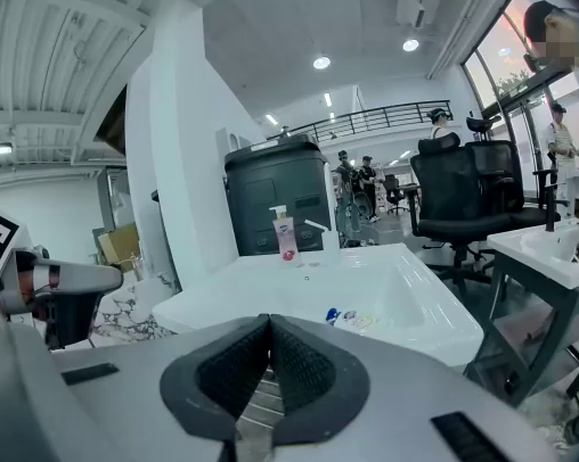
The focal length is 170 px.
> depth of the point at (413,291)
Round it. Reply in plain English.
That's 0.3m.
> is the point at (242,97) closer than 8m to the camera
yes
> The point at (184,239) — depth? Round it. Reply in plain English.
Close to 0.6m.
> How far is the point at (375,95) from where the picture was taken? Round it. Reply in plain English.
About 4.5m.
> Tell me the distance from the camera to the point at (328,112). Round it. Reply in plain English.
5.3m.
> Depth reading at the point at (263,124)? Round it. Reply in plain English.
That's 5.4m.
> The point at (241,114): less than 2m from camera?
no
